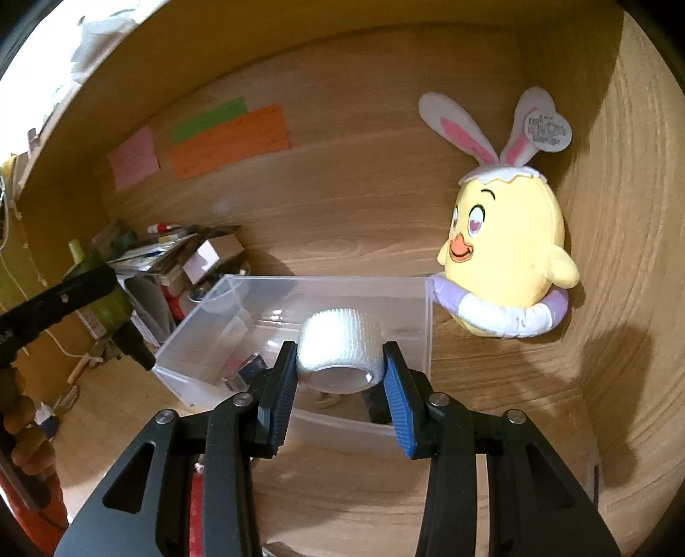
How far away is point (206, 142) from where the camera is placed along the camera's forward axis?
1.030 ft

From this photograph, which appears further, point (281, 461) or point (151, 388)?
point (151, 388)

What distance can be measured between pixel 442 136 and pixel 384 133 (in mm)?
71

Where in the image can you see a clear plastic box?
(300, 282)

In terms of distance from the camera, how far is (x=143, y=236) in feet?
1.404

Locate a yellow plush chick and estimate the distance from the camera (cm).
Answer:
[506,256], 18.9 cm

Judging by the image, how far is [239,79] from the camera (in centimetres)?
25.5

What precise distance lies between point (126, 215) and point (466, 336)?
63.5cm

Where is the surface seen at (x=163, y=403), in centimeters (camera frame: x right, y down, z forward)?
(-22.2, 15.2, 26.0)

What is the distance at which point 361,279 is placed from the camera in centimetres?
27.3

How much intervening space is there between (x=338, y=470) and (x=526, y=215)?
0.264 meters

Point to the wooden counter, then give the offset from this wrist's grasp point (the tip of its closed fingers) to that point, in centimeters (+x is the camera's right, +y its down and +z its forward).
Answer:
(492, 385), offset (15.2, 6.2, 8.3)

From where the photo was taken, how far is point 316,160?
314mm

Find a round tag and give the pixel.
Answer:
(548, 131)

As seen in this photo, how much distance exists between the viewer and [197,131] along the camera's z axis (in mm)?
304

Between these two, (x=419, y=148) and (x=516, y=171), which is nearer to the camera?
(x=516, y=171)

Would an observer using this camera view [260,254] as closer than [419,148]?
No

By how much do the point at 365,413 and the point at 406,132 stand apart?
12.29 inches

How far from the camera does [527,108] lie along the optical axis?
0.176 metres

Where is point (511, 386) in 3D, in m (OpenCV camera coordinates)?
(0.171, 0.100, 0.203)

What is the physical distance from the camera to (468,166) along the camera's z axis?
279 mm
